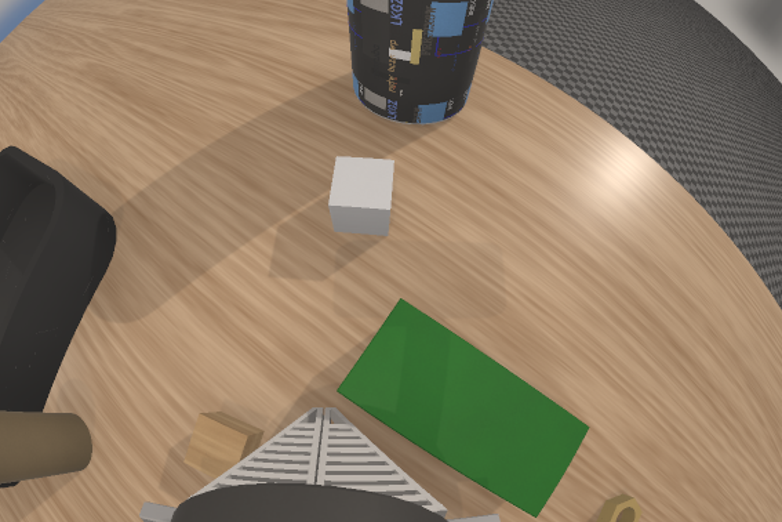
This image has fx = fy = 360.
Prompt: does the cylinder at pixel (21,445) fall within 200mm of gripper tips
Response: yes

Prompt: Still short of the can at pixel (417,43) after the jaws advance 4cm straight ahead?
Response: yes

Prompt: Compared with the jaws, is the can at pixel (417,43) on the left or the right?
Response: right

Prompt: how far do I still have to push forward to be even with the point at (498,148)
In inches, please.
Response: 3.7in

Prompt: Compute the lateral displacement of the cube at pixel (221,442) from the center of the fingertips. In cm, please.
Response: 3.8cm to the left

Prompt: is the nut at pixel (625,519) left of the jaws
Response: no

